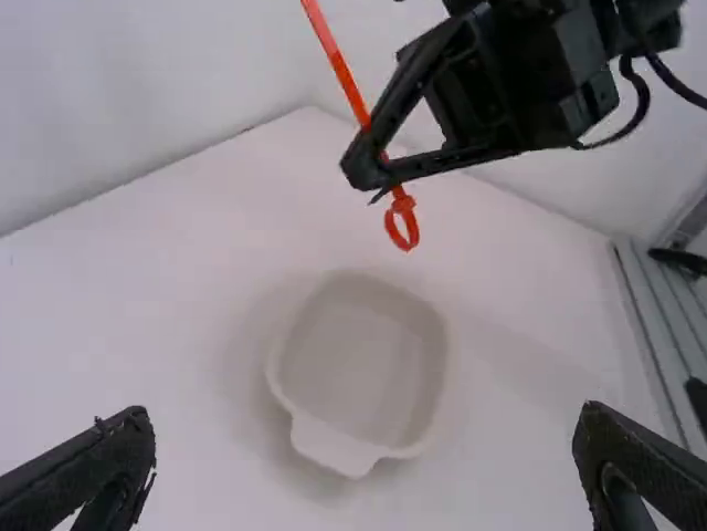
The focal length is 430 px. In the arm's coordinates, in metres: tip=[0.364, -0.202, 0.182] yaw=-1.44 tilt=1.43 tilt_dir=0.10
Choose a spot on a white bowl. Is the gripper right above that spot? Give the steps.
White bowl: at (359, 382)
Spot straight below the gripper: below the image
Error right in the image: about 0.050 m
Error up in the image: about 0.200 m
Image right, in the arm's axes = (cos(yaw), sin(yaw)) = (cos(-1.44), sin(-1.44)) = (0.130, -0.991)
Image up, in the arm's axes = (-sin(yaw), cos(yaw)) = (0.991, 0.130)
Move = error right * image right + error up * image up = 0.050 * (0.130, -0.991) + 0.200 * (0.991, 0.130) = (0.205, -0.024) m
Target = tip + move = (0.364, -0.202) + (0.205, -0.024) = (0.569, -0.226) m
Length of the move = sqrt(0.205^2 + (-0.024)^2) = 0.206 m
Lined up (within 0.02 m)? 0.206 >= 0.02, so no
